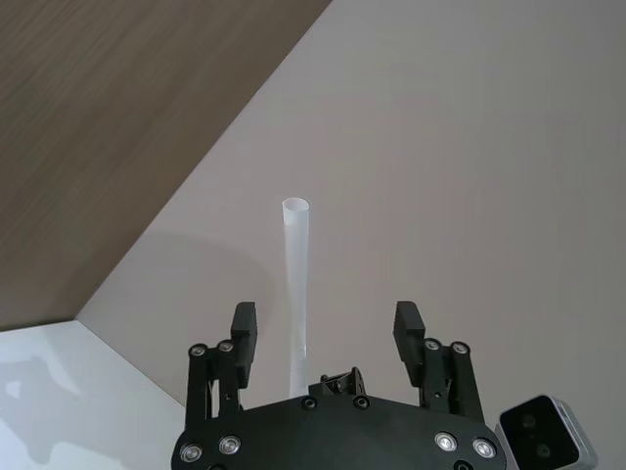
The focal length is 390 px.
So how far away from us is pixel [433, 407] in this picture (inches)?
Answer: Roughly 5.1 in from the viewpoint.
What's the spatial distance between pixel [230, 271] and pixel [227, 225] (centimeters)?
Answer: Best guess: 8.0 cm.
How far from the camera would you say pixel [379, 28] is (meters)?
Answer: Depth: 0.688 m.
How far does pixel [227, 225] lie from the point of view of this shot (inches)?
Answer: Maybe 26.4 in.
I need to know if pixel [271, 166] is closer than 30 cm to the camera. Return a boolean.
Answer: False
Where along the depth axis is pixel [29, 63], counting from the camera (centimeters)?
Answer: Somewhere near 29.4 cm.
